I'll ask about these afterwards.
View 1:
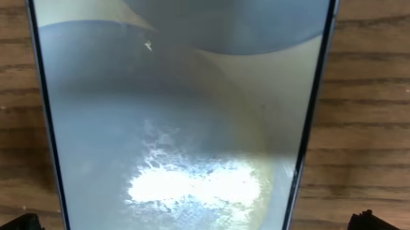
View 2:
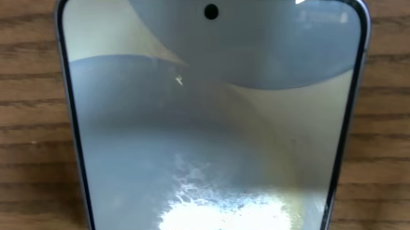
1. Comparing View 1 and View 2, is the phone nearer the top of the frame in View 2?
no
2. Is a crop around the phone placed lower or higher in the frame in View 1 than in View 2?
higher
